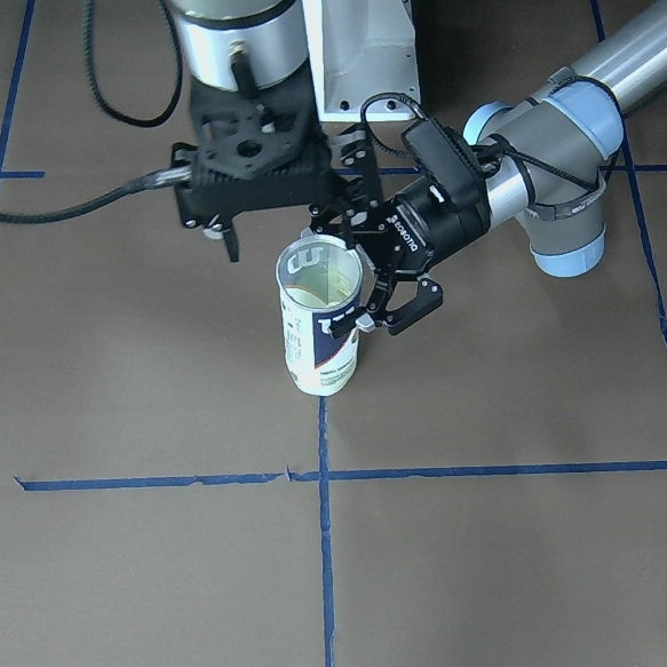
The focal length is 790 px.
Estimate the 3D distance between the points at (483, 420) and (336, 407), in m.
0.16
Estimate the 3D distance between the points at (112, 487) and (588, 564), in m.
0.49
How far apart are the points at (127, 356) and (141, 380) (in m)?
0.03
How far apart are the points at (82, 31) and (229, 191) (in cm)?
77.9
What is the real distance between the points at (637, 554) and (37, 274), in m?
0.73
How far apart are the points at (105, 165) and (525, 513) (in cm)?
65.5
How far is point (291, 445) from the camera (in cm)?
84.4
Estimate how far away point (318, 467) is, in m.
0.84
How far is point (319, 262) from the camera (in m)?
0.75
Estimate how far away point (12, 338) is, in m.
0.88
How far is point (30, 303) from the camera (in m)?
0.90
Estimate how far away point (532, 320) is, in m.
0.92
